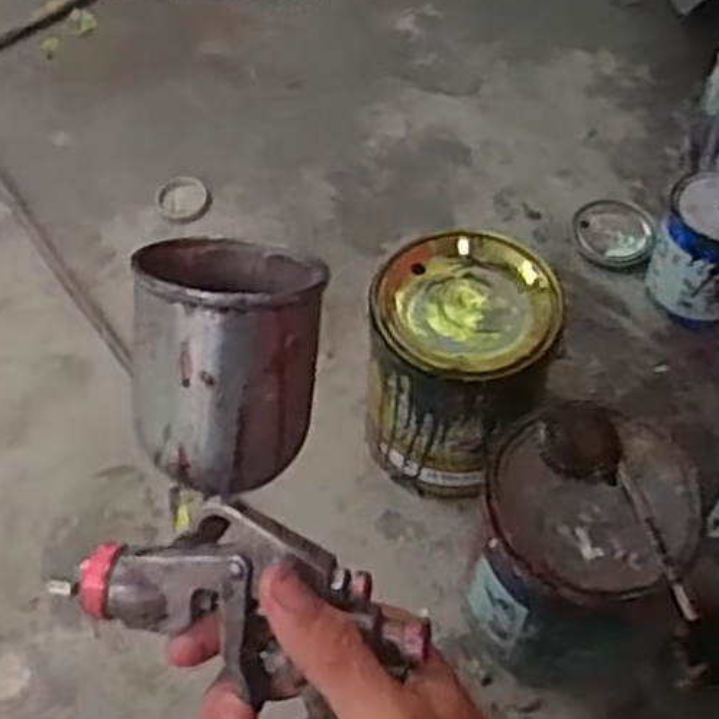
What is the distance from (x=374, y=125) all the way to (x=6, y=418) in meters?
0.586

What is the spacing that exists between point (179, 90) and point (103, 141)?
137 mm

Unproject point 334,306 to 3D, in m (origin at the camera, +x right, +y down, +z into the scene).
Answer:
(-0.028, -0.059, 1.116)

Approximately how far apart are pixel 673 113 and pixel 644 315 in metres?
0.336

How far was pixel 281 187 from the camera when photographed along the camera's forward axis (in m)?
1.222

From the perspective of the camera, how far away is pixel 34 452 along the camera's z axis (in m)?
0.991

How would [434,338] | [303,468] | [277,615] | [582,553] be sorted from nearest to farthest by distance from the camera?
[277,615]
[582,553]
[434,338]
[303,468]

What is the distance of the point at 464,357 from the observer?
82.8 centimetres

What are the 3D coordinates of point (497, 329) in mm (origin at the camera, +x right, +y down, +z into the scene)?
(116, -25, 849)

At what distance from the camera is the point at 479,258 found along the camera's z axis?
2.930 feet

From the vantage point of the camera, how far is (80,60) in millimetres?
1326

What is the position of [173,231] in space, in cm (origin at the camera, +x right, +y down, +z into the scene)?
(-21.4, -14.7, 115.3)

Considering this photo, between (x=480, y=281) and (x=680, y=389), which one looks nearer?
(x=480, y=281)

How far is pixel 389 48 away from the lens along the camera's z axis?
1.349 m

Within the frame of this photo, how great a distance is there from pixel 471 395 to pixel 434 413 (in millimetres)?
37

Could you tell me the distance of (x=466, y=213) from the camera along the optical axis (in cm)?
120.1

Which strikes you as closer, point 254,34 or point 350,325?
point 350,325

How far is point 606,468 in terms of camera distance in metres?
0.778

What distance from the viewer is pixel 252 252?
445mm

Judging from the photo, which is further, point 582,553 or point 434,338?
point 434,338

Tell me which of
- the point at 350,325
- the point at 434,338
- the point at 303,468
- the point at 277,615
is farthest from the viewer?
the point at 350,325

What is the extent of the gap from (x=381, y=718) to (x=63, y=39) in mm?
1210

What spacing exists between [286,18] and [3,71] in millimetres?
388
